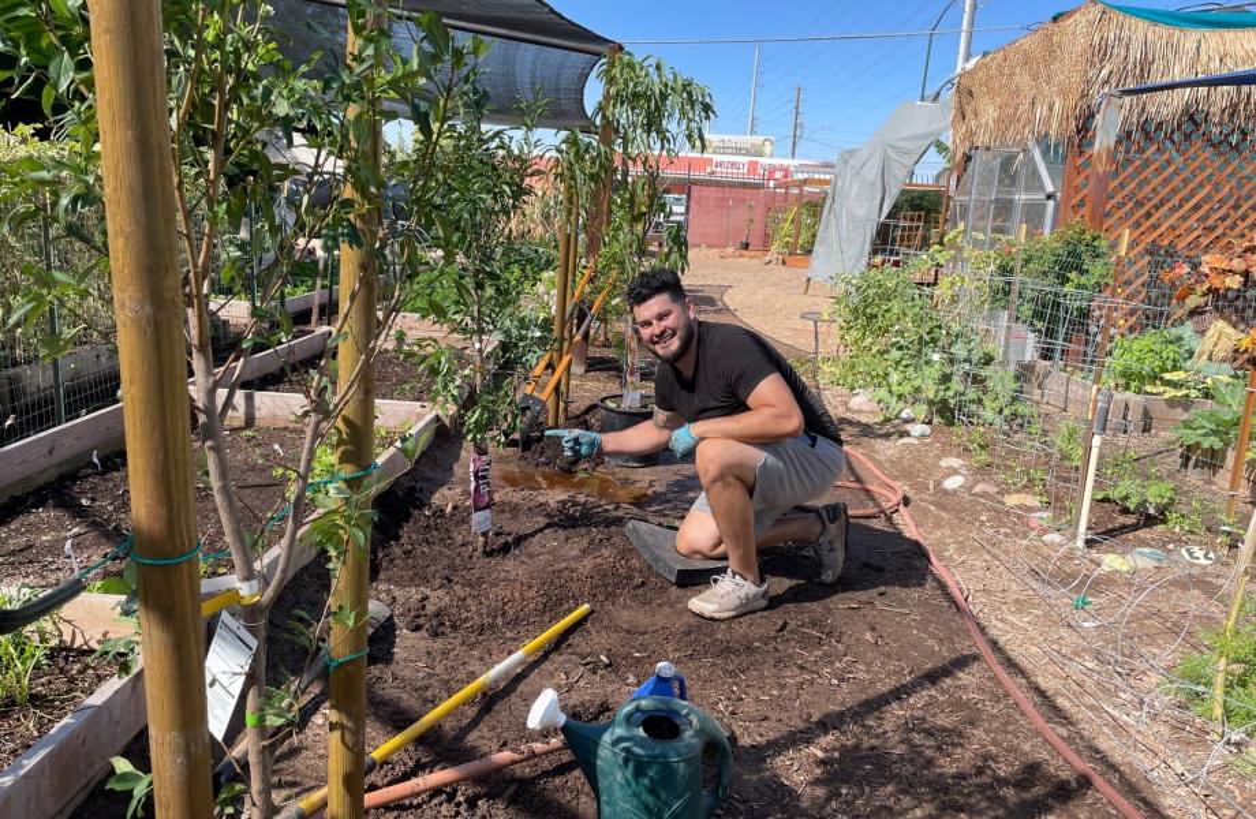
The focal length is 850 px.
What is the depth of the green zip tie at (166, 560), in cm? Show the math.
Edges: (129, 555), (202, 549)
Physical size ≈ 10.0 cm
Size in pixels = √((202 − 129)² + (555 − 549)²) = 73 px
Depth = focal length × physical size / size in pixels = 850 × 10.0 / 73 = 116.4 cm
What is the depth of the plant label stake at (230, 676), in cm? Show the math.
Edges: (244, 622), (209, 730)
Physical size ≈ 22.4 cm
Size in pixels = √((244 − 209)² + (730 − 622)²) = 114 px
Depth = focal length × physical size / size in pixels = 850 × 22.4 / 114 = 167.0 cm
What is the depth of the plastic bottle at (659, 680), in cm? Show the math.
Edges: (632, 695), (688, 695)
Physical size ≈ 14.6 cm
Size in pixels = 688 − 632 = 56 px
Depth = focal length × physical size / size in pixels = 850 × 14.6 / 56 = 221.6 cm
